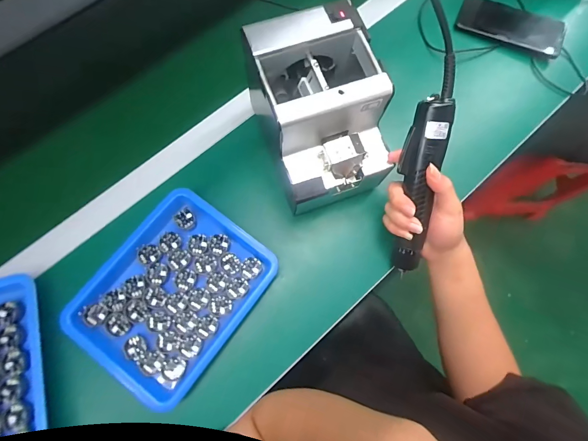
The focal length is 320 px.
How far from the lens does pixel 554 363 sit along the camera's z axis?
1.082 meters

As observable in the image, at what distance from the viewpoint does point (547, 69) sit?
1.614 ft

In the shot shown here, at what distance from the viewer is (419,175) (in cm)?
35.1

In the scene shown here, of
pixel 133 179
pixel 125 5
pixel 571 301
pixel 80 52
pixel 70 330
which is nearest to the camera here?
pixel 70 330

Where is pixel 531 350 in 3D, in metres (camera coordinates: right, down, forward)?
(0.860, 0.470, 1.146)

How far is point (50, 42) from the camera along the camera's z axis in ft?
1.699

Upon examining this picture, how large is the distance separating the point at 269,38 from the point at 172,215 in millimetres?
241

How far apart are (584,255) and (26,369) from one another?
5.232ft

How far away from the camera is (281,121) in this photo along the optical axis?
307mm

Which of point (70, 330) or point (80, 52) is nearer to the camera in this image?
point (70, 330)

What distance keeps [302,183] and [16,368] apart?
1.308ft

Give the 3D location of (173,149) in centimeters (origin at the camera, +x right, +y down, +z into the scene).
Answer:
(-17.7, -10.4, 46.3)

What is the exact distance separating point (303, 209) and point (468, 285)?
22.3 centimetres

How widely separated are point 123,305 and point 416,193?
374mm

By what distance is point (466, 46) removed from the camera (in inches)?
20.20

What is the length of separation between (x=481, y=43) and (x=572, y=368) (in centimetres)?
113.4

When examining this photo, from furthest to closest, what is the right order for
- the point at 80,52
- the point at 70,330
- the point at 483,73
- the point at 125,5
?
the point at 125,5 > the point at 80,52 > the point at 483,73 > the point at 70,330

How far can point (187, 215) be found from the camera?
0.415 m

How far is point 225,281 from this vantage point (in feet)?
1.304

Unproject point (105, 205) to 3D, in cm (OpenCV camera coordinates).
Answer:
(-25.8, -2.0, 43.3)

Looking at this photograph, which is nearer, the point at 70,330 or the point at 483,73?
the point at 70,330

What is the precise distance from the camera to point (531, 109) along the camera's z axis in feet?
1.668

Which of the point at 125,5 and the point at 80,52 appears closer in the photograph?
the point at 80,52
